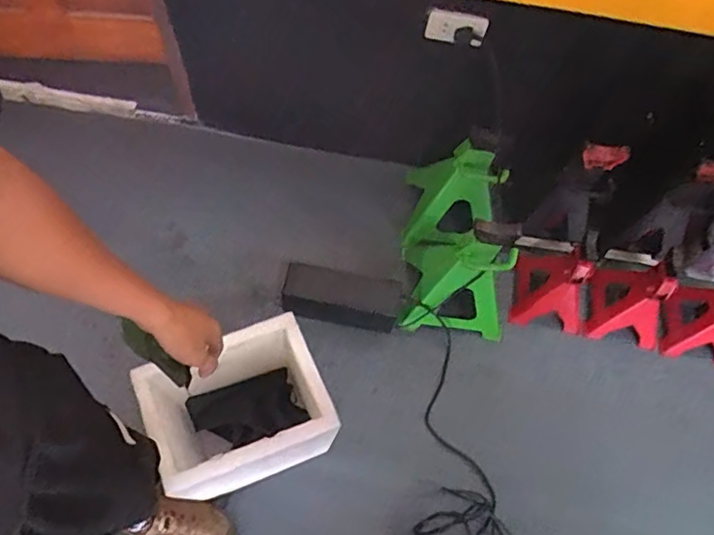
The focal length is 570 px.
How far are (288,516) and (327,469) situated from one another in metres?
0.141

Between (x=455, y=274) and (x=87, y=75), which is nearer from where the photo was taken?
(x=455, y=274)

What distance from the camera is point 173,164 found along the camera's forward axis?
1.648 meters

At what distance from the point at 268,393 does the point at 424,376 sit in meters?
0.480

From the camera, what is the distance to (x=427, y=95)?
4.963 ft

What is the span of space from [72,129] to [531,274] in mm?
1352

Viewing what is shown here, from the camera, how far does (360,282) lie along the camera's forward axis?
4.666 ft

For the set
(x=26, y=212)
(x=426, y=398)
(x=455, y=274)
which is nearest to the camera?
(x=26, y=212)

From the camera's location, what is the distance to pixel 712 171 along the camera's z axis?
1262 millimetres

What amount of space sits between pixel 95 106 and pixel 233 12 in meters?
0.662

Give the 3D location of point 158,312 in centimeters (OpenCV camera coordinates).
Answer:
(-21.5, 4.9, 61.2)

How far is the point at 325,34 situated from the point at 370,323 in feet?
2.212

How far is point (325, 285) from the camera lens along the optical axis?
1.407m

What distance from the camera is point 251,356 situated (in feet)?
3.390

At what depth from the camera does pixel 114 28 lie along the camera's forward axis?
4.871 ft

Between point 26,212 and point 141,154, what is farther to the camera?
point 141,154

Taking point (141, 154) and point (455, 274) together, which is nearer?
point (455, 274)

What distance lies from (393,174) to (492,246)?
51.7 cm

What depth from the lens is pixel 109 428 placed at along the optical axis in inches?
26.01

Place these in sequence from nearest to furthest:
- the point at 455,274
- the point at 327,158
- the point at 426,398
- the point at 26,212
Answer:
the point at 26,212
the point at 455,274
the point at 426,398
the point at 327,158

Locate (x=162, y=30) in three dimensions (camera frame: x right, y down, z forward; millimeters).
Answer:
(-475, -580, 1382)

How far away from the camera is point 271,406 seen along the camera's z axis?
1166mm

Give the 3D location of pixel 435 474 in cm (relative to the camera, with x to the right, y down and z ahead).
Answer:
(18.5, 48.9, 136.3)
